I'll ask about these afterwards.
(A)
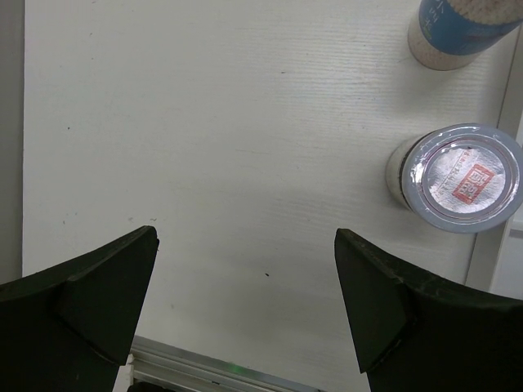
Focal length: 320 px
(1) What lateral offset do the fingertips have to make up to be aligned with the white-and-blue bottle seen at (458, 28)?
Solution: The left/right gap between the gripper fingers and the white-and-blue bottle seen at (458, 28) measures 121 mm right.
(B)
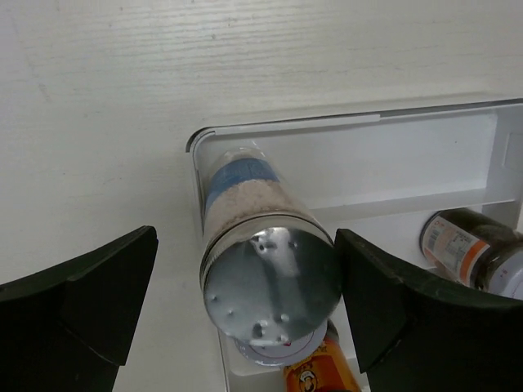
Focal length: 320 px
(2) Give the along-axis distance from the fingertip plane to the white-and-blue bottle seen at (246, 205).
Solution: To be level with the white-and-blue bottle seen at (246, 205), the gripper must still advance 8 mm.
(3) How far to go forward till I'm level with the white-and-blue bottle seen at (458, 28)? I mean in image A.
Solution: The approach-axis offset between the TCP and the white-and-blue bottle seen at (458, 28) is 111 mm.
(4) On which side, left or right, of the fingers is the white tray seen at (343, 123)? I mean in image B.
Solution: To bring the tool in line with the white tray seen at (343, 123), nudge it right.
